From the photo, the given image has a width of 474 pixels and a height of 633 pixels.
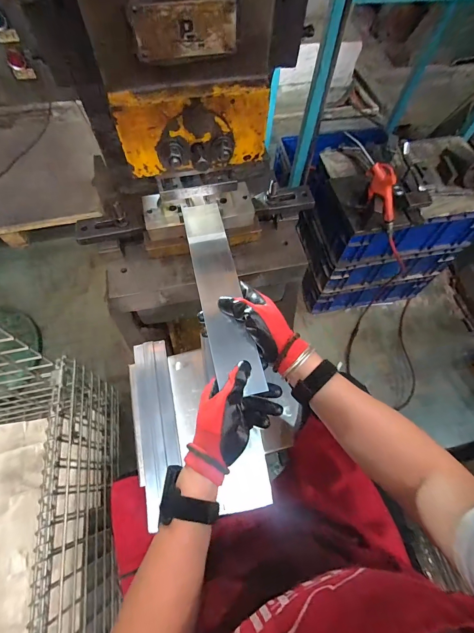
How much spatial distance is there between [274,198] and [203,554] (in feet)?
1.735

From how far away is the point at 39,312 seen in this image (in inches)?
48.99

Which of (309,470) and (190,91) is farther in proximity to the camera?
(309,470)

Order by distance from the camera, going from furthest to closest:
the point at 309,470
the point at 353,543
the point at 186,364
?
1. the point at 186,364
2. the point at 309,470
3. the point at 353,543

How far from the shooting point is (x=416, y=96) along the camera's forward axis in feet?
6.206

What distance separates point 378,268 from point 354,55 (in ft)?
3.655

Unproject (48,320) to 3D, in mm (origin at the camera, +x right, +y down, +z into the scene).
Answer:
(-726, 17, 1237)

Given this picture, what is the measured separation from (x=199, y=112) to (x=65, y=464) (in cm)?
69.2

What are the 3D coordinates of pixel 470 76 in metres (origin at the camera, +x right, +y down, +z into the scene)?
(1.389, -1.424, 1.905)

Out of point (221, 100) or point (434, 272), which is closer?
point (221, 100)

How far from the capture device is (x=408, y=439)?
349 mm

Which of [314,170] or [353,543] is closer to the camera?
[353,543]

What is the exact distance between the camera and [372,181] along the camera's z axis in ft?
2.516

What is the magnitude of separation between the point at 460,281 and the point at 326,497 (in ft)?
4.176

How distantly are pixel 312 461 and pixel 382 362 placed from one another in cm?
85.0

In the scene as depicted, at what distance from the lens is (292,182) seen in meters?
1.036

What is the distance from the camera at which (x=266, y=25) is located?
0.302 meters

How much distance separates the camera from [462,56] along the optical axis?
181.0cm

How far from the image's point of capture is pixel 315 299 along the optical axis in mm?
1228

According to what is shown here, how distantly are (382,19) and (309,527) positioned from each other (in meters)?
2.597

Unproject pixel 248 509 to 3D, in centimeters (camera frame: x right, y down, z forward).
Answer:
(1.9, 31.8, 52.8)

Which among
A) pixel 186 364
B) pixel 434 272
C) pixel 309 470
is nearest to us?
pixel 309 470

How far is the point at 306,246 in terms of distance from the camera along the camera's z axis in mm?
1211
